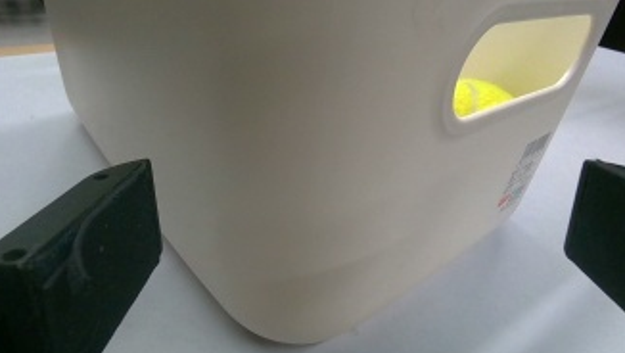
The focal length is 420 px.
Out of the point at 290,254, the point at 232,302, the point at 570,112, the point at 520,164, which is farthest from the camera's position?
the point at 570,112

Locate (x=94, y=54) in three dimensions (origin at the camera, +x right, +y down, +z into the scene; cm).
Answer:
(-9.8, -5.5, 18.7)

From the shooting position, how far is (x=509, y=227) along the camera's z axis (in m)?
0.23

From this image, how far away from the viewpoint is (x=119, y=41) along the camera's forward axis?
0.15m

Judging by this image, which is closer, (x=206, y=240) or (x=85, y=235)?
(x=85, y=235)

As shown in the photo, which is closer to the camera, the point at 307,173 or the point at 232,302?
the point at 307,173

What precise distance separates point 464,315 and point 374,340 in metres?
0.04

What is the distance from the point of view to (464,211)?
0.578ft

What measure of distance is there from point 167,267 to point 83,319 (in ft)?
0.41

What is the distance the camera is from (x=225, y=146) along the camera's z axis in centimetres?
11.0

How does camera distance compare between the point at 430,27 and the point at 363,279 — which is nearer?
the point at 430,27

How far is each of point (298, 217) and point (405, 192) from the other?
3.7 centimetres

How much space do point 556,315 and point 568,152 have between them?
0.584ft

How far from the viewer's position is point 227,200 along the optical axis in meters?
0.12

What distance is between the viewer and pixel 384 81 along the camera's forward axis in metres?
0.10

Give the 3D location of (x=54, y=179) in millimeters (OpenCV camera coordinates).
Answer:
(-145, 2, 236)

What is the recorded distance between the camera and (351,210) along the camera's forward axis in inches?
4.77

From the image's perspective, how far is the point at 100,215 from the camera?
7.4 centimetres

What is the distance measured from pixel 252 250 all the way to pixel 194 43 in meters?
0.06

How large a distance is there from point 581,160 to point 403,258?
0.22 m

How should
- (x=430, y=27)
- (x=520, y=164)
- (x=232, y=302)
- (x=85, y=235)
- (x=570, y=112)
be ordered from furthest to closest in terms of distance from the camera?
1. (x=570, y=112)
2. (x=520, y=164)
3. (x=232, y=302)
4. (x=430, y=27)
5. (x=85, y=235)

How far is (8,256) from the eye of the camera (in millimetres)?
59

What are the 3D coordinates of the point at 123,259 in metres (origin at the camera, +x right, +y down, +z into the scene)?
(-0.036, 0.016, 0.081)
